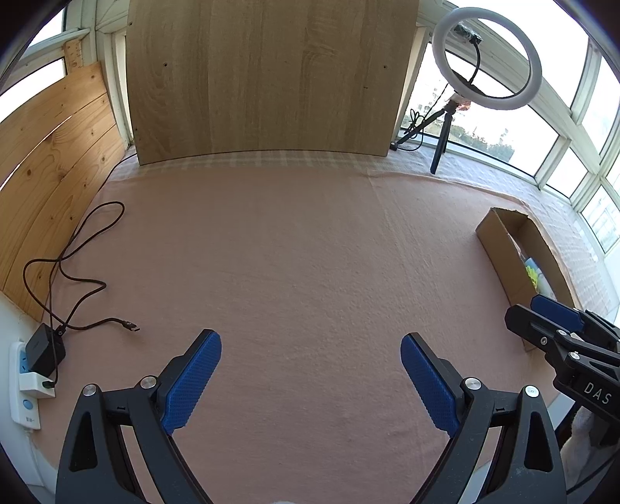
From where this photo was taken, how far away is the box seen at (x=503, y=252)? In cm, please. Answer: Approximately 31.2 centimetres.
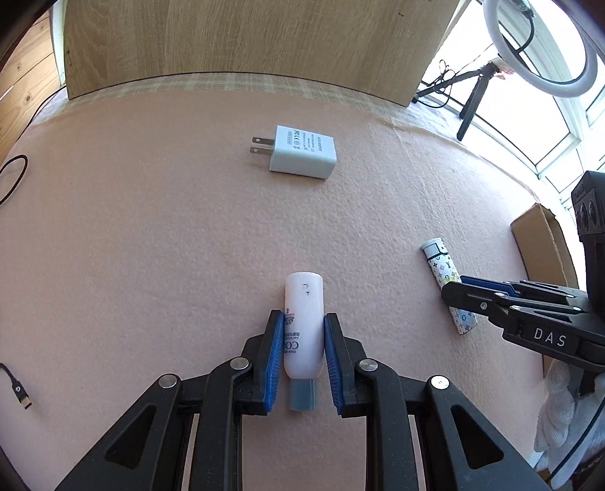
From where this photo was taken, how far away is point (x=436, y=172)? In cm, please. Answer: Approximately 24.8 centimetres.
